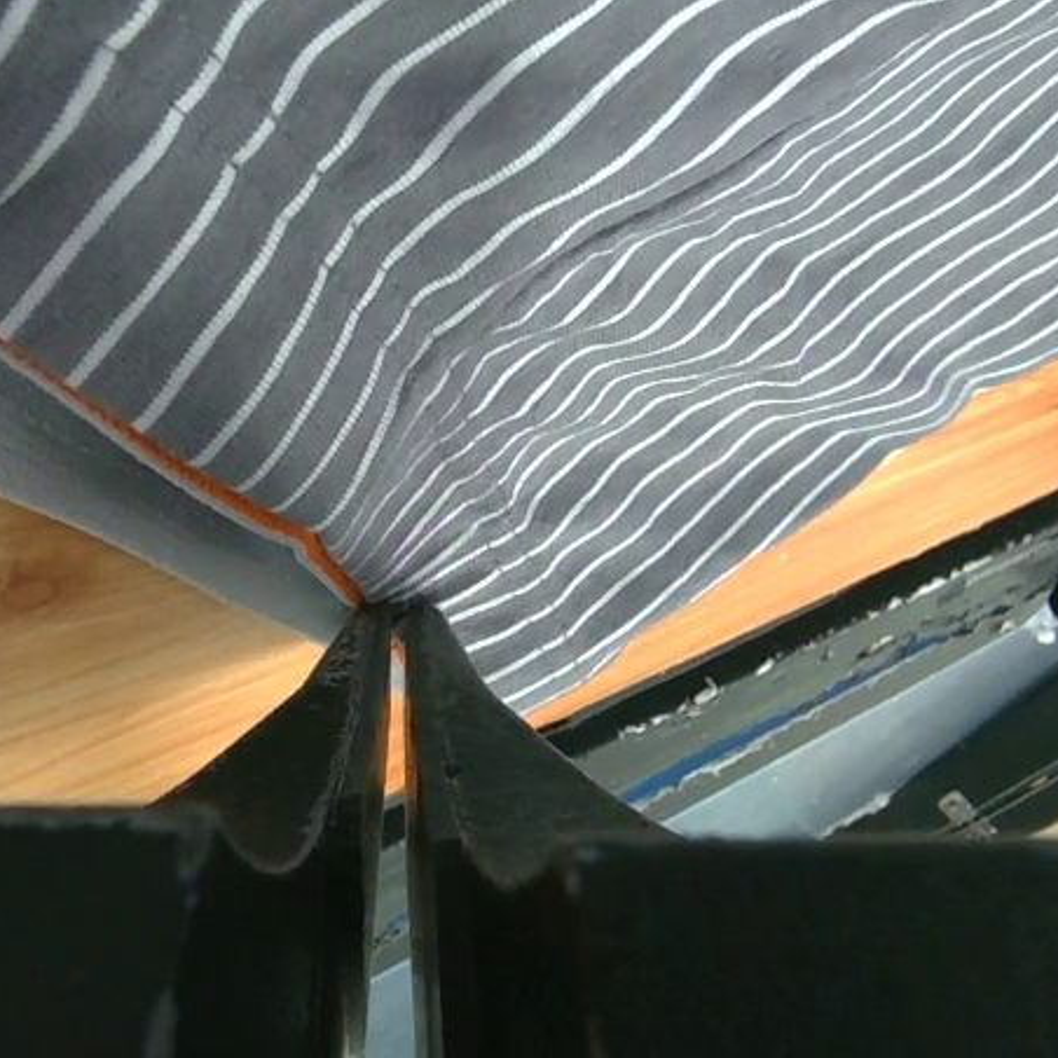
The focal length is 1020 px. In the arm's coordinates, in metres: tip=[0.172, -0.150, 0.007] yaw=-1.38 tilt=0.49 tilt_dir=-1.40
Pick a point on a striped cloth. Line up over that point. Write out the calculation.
Striped cloth: at (525, 237)
Where the gripper would land: (379, 602)
Error right in the image ≈ 0.019 m
Error up in the image ≈ 0.060 m
Image right, in the arm's axes = (cos(yaw), sin(yaw)) = (cos(-1.38), sin(-1.38)) = (0.190, -0.982)
Image up, in the arm's axes = (-sin(yaw), cos(yaw)) = (0.982, 0.190)
Move = error right × image right + error up × image up = 0.019 × (0.190, -0.982) + 0.060 × (0.982, 0.190) = (0.063, -0.007) m
Goal = tip + move = (0.172, -0.150) + (0.063, -0.007) = (0.235, -0.157) m
Distance to move = √(0.063² + (-0.007)²) = 0.063 m
Already lined up (within 0.02 m)? 0.063 ≥ 0.02, so no
